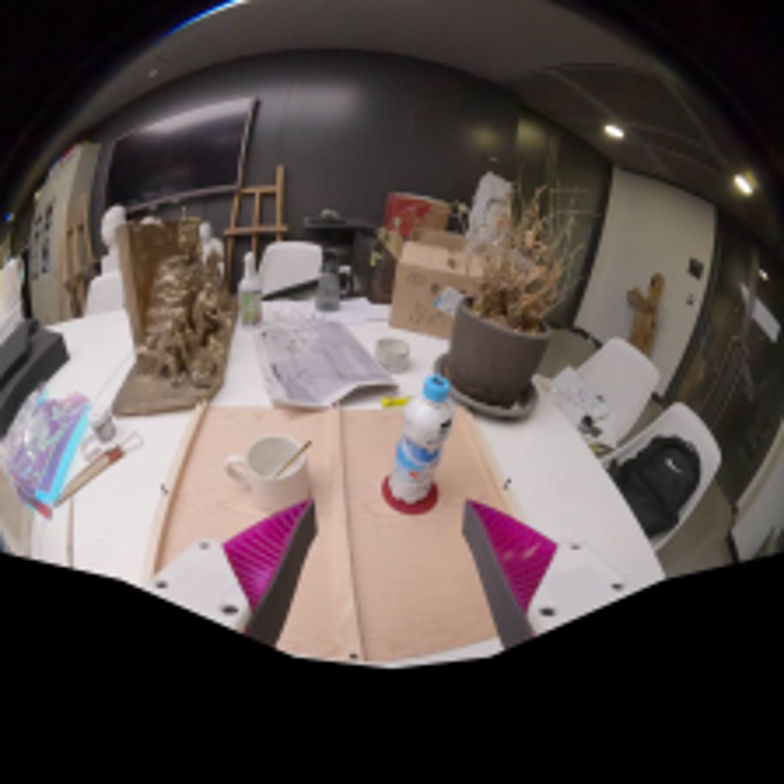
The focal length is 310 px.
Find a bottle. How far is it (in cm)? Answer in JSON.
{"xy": [428, 418], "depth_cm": 35.8}
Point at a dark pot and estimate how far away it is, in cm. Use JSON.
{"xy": [491, 362], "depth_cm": 60.4}
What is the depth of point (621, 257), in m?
2.71
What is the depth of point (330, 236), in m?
2.12
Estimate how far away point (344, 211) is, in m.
2.12
